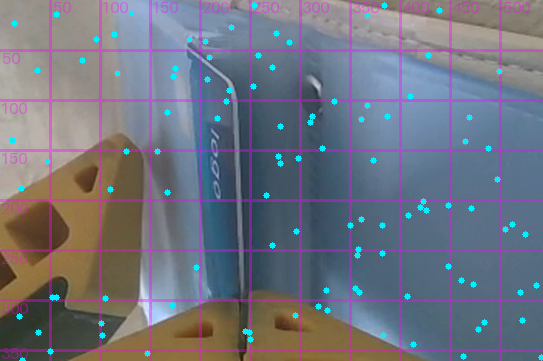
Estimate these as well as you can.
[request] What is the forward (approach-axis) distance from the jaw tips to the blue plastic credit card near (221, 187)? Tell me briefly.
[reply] The blue plastic credit card near (221, 187): 2.4 cm.
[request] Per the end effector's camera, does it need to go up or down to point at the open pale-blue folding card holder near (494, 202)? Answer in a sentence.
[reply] The answer is up.
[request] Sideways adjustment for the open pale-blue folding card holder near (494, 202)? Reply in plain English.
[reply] For the open pale-blue folding card holder near (494, 202): 3.1 cm to the right.
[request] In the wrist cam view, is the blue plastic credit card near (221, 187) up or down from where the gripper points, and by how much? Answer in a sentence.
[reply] Jog 0.9 cm up.
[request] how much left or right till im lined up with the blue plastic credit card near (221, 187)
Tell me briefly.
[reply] Estimate: 0.5 cm to the left.
